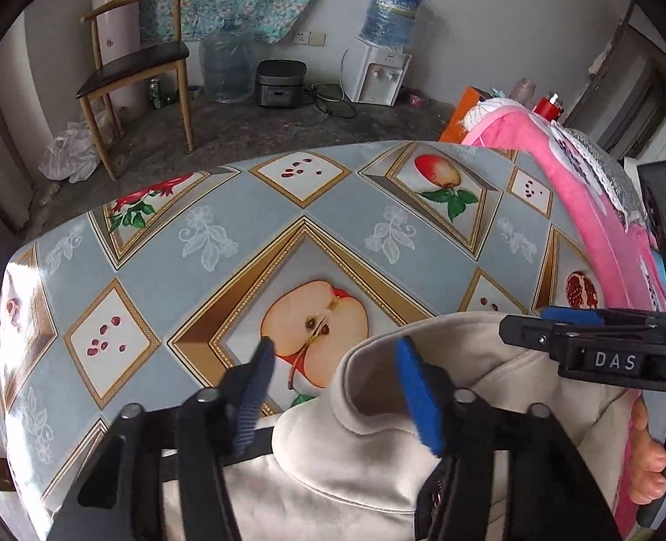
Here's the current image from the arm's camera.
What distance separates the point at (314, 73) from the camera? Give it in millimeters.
1287 millimeters
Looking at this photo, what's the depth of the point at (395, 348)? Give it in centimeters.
12.2 centimeters
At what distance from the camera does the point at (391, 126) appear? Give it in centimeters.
124.0 centimeters
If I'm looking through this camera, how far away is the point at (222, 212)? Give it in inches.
7.9 inches
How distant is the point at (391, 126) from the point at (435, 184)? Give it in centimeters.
118.9 centimeters
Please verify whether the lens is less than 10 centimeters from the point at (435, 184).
No
